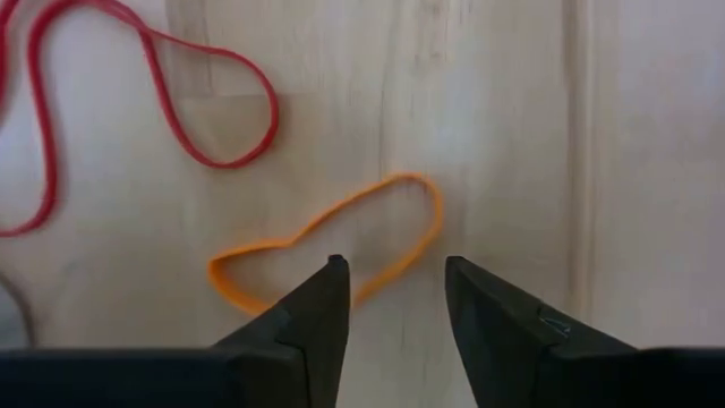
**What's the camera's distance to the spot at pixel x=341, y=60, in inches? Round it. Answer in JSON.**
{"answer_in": 4}

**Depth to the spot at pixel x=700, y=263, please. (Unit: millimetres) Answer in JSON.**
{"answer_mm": 115}

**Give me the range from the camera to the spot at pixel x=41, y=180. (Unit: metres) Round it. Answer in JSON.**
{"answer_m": 0.11}

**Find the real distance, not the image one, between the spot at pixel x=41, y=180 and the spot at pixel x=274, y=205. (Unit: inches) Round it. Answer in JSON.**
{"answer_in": 3}

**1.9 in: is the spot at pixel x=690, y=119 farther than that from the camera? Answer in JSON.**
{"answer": true}

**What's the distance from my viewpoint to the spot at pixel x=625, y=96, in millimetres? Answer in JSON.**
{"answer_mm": 109}

